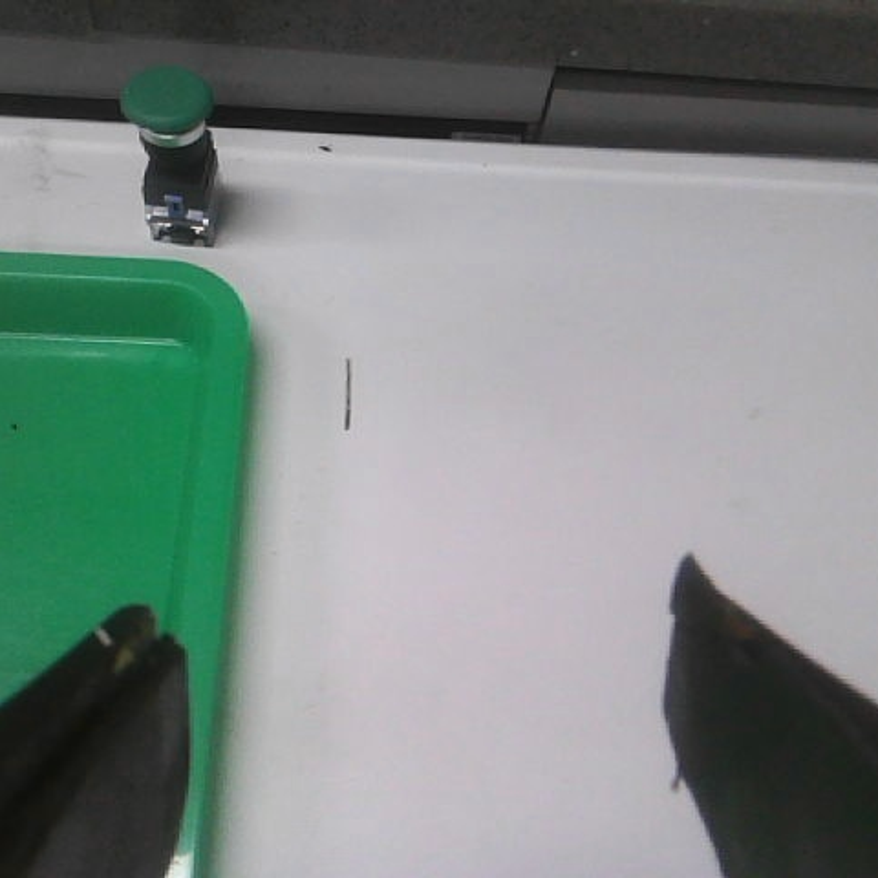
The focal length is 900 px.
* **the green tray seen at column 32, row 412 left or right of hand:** Left.
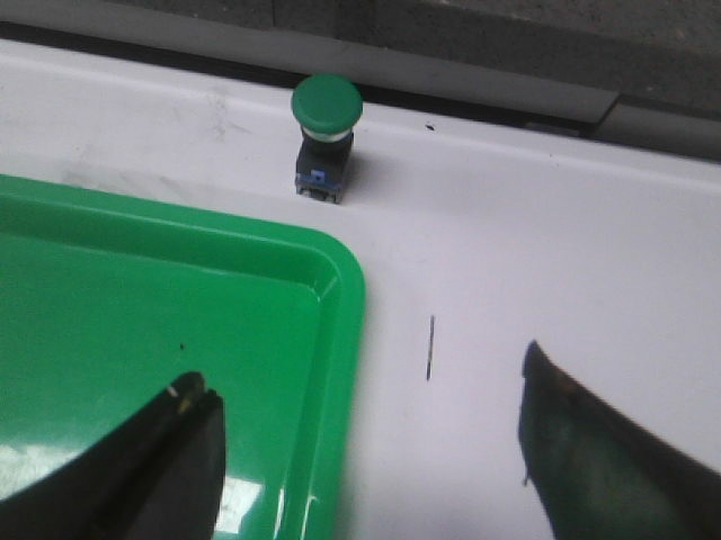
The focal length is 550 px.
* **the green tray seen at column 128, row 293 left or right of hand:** Left.
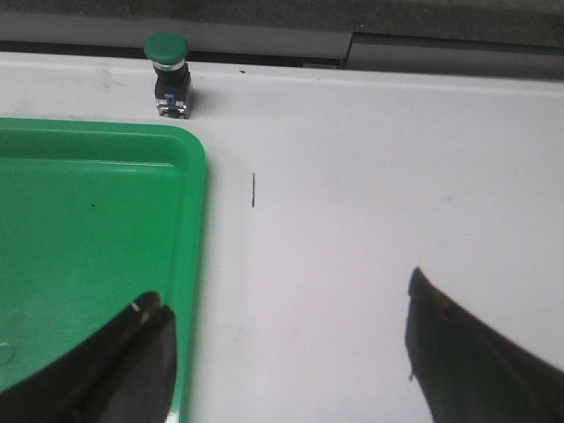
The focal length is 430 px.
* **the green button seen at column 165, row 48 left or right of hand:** Left.
